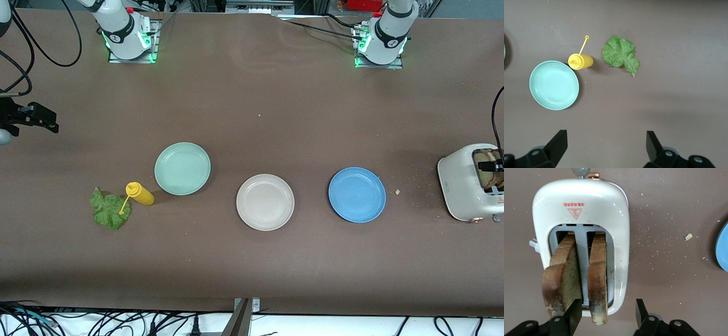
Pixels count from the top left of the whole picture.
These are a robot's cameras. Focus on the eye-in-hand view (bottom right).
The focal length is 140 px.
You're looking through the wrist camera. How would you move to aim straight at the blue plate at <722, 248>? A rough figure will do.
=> right by 0.28 m / up by 0.06 m
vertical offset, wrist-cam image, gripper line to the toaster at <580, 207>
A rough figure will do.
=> up by 0.12 m
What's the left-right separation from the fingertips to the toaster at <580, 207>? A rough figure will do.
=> left by 0.03 m
